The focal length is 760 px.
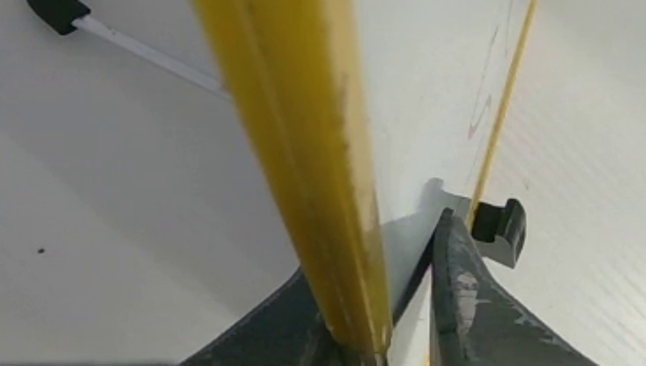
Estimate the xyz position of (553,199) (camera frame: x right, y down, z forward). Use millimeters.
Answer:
(88, 6, 282)

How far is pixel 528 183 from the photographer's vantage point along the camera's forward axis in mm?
278

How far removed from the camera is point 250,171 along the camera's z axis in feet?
0.763

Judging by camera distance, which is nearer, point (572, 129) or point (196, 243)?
point (196, 243)

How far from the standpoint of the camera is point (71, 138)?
0.700ft

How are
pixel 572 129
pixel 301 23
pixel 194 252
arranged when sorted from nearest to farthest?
pixel 301 23
pixel 194 252
pixel 572 129

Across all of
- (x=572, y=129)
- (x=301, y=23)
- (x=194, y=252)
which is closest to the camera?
(x=301, y=23)

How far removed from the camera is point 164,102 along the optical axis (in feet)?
0.737

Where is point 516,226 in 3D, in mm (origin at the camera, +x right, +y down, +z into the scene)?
(64, 14, 245)

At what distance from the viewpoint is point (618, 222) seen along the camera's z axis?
29.4 cm

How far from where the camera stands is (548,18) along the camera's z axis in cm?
29.5

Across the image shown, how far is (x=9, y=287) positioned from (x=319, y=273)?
145mm

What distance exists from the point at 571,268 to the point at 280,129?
24.0 cm

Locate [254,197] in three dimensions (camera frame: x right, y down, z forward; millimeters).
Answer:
(-20, 4, 231)

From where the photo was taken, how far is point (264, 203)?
0.233 meters

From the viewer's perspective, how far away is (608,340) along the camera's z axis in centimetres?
28.1

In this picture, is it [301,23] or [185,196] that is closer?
[301,23]

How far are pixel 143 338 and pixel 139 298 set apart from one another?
0.011 meters

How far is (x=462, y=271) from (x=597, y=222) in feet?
0.662

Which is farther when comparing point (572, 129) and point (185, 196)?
point (572, 129)

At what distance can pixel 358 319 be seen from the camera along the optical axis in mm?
90

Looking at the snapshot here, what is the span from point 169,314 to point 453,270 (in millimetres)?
127

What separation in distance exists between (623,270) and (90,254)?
0.197m
